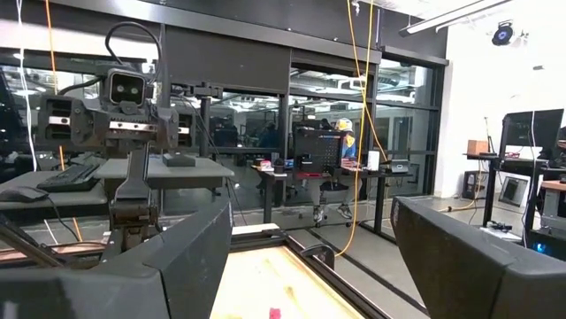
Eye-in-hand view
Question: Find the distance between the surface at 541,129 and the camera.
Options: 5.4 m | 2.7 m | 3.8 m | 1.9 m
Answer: 2.7 m

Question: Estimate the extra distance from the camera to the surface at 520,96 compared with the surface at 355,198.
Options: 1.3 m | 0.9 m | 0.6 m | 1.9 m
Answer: 0.6 m

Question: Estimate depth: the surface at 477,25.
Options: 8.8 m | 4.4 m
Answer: 4.4 m

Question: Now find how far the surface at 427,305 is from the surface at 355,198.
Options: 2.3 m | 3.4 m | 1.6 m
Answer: 3.4 m

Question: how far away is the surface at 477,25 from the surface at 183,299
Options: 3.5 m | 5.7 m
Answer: 5.7 m

